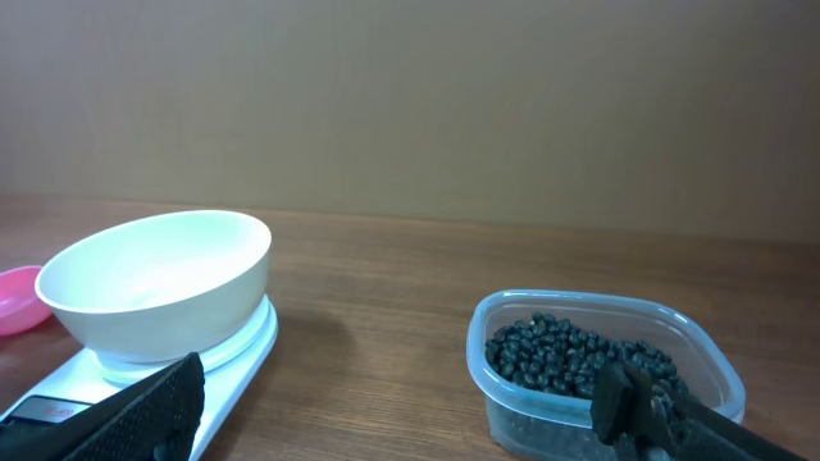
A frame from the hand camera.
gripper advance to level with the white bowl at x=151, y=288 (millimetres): 255
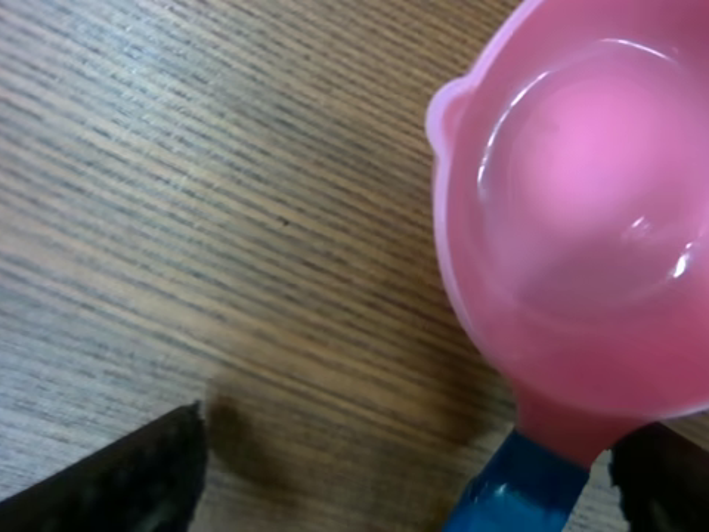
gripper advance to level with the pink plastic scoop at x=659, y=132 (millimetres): 20
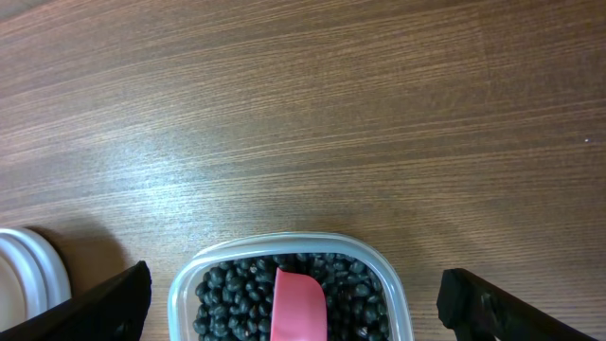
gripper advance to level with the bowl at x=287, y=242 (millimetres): 86
